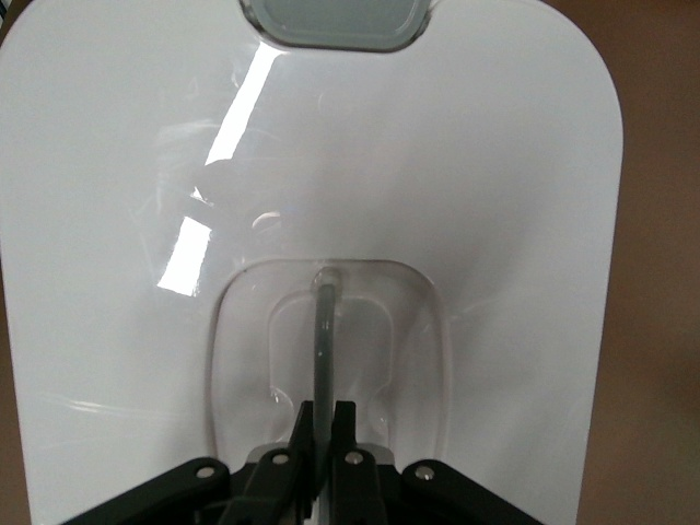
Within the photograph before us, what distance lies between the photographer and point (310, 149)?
0.553ft

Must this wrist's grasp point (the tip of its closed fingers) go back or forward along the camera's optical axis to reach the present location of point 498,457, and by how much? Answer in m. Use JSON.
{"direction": "forward", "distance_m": 0.048}

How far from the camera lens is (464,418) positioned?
0.204 metres

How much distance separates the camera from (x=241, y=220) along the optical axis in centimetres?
17.3

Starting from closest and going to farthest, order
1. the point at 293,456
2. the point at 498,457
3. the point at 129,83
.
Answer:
the point at 293,456 < the point at 129,83 < the point at 498,457

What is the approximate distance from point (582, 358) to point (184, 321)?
18.7cm

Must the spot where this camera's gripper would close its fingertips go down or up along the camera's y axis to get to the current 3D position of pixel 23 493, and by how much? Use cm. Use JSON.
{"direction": "down", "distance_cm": 4.1}

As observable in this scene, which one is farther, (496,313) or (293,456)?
(496,313)

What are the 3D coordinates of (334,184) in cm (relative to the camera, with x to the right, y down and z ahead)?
(-0.8, -3.4, 17.2)

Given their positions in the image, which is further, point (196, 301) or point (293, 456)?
point (196, 301)

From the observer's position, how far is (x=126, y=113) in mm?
157

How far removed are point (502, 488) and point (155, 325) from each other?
18.8cm

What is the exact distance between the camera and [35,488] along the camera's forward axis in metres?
0.191

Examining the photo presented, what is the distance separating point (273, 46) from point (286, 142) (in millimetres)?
35

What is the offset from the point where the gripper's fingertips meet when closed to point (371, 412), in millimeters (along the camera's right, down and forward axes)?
(19, 5, 32)

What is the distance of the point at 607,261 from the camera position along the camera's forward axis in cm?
19.5

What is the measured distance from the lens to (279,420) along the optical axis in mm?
192

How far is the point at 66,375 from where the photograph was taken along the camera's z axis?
7.04 inches

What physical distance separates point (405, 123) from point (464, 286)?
0.075m

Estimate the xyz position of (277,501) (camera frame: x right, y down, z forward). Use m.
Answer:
(-0.017, 0.051, 0.092)

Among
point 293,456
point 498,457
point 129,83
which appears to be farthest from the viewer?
point 498,457

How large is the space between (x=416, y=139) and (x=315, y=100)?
0.141 ft

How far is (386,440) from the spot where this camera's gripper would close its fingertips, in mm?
47

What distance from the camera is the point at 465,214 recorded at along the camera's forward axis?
18.1 centimetres

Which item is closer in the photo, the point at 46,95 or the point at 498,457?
the point at 46,95

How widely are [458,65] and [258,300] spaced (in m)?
0.125

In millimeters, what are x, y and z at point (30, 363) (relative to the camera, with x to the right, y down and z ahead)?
(-135, 40, 175)
